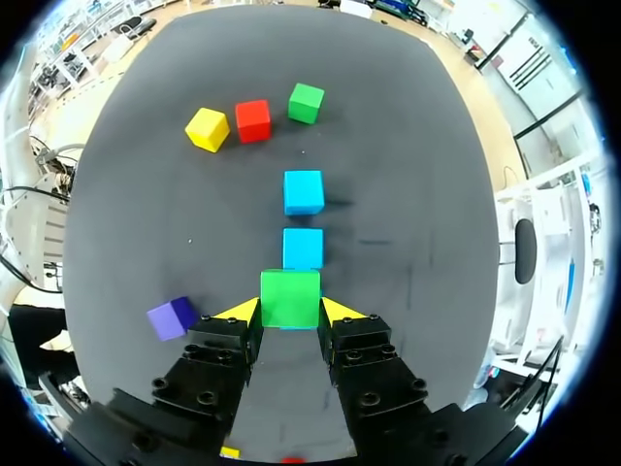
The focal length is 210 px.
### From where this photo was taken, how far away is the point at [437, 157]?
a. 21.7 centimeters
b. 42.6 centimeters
a

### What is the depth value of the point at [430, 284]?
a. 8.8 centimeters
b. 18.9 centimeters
b

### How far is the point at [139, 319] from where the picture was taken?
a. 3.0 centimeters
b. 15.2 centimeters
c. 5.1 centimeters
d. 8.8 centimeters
b

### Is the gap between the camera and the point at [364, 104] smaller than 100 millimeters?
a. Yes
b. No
b

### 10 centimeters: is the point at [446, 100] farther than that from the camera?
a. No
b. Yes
b

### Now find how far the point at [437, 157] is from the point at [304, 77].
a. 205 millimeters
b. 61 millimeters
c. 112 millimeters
a

